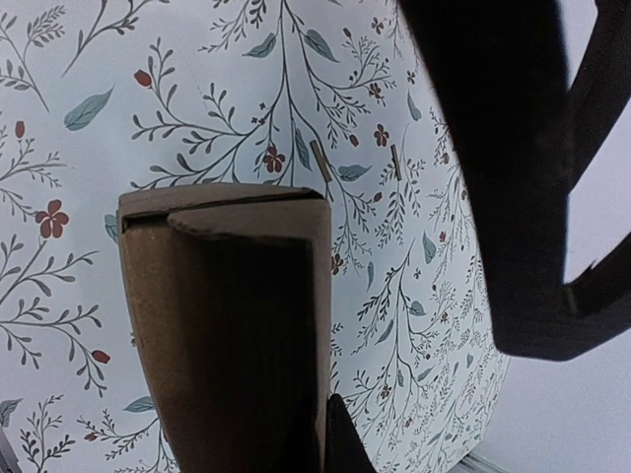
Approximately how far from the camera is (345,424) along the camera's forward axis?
0.076 meters

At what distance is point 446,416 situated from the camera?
16.43 inches

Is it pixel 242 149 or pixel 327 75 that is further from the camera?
pixel 327 75

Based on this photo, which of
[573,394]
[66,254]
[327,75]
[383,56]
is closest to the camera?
[66,254]

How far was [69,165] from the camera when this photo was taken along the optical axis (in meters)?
0.133

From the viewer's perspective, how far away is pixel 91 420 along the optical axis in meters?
0.151

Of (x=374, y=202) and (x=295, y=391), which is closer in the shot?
(x=295, y=391)

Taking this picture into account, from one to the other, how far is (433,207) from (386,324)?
11.7 cm

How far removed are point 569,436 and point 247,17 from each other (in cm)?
76.6

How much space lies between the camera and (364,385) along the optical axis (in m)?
0.287

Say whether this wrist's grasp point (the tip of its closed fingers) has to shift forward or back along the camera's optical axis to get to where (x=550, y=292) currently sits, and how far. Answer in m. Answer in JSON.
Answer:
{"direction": "back", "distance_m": 0.058}

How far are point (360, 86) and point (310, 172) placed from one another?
0.261 feet

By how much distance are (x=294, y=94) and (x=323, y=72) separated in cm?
3.0

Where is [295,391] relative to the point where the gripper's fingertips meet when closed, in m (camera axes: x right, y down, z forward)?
(-0.007, -0.008, -0.006)

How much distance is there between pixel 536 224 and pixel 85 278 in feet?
0.610

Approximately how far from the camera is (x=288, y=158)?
0.207 meters

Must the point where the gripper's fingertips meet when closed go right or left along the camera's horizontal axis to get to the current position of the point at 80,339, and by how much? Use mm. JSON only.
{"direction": "left", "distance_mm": 131}

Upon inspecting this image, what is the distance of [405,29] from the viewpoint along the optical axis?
9.90 inches

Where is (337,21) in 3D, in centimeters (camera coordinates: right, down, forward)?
(1.5, -15.5, 21.0)

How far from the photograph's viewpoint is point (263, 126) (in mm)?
194

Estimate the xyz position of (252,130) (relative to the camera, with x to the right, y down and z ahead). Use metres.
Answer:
(-0.038, -0.061, 0.190)

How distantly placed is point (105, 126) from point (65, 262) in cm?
7.2

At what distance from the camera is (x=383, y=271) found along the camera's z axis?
0.274m

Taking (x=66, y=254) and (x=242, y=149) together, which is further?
(x=242, y=149)

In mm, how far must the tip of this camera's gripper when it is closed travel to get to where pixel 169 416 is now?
57

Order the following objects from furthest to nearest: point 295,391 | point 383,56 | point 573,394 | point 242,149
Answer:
1. point 573,394
2. point 383,56
3. point 242,149
4. point 295,391

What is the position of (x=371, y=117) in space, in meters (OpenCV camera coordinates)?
(0.041, -0.088, 0.242)
